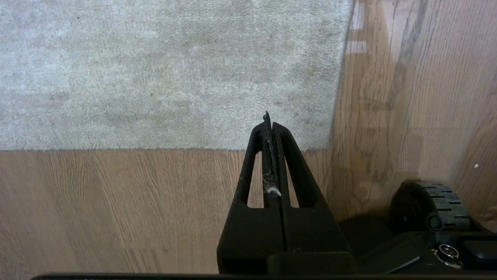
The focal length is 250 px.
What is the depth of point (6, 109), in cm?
49.0
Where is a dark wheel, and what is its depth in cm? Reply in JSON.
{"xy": [423, 199], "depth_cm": 45.0}
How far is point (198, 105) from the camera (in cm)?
46.1
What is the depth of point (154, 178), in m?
0.541
